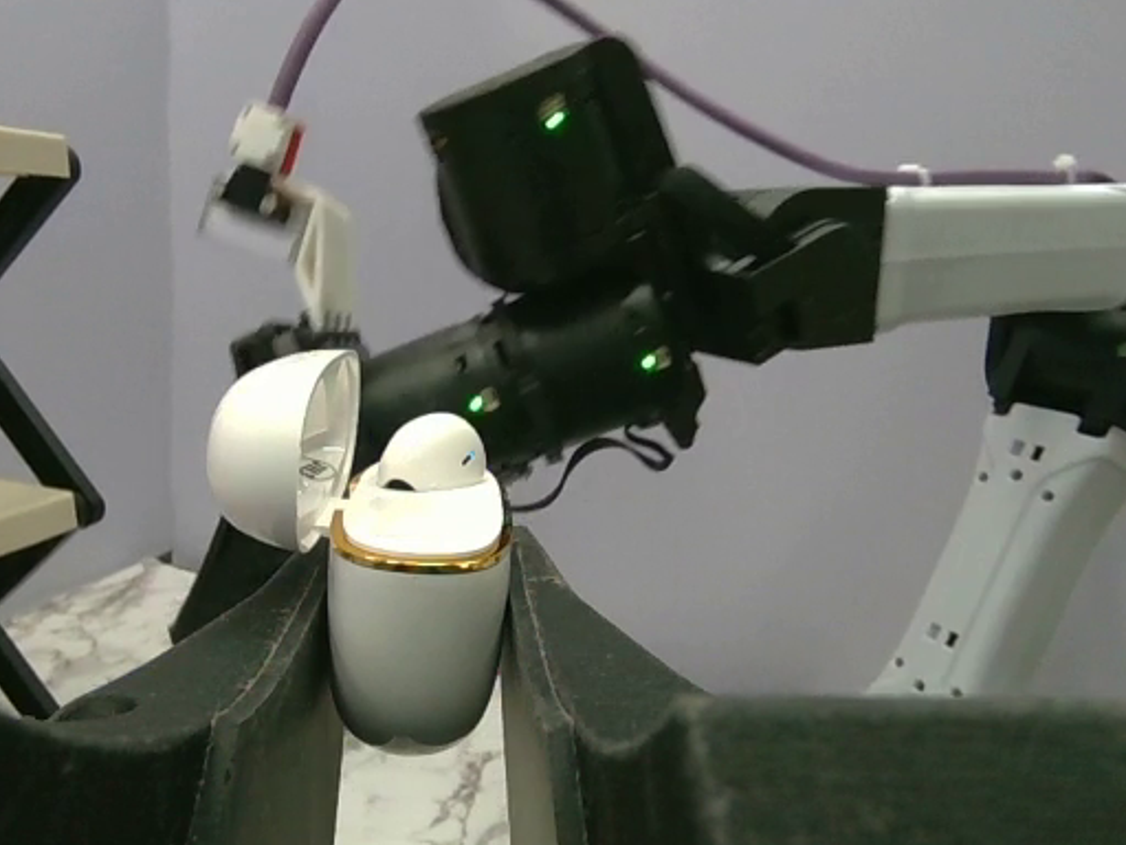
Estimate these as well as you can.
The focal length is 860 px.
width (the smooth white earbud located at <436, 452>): 1.5 cm.
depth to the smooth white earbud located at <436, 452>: 12.8 cm.
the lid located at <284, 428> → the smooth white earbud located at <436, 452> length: 2.3 cm.
